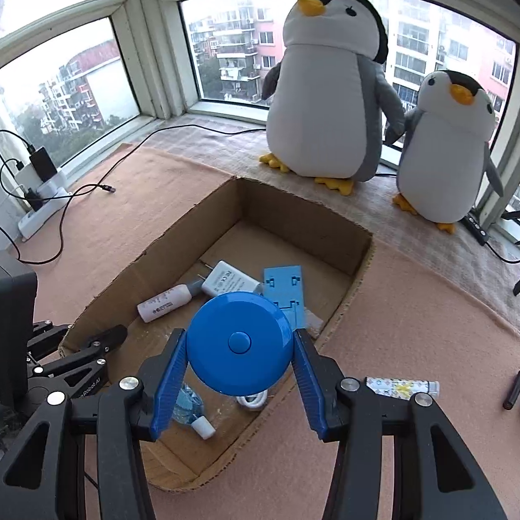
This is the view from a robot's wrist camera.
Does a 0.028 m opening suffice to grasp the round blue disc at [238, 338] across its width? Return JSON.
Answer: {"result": false}
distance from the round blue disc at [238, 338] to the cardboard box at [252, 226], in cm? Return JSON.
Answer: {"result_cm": 21.4}
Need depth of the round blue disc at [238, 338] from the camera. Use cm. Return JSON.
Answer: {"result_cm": 10.8}
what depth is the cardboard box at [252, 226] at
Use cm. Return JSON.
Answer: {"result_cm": 30.6}
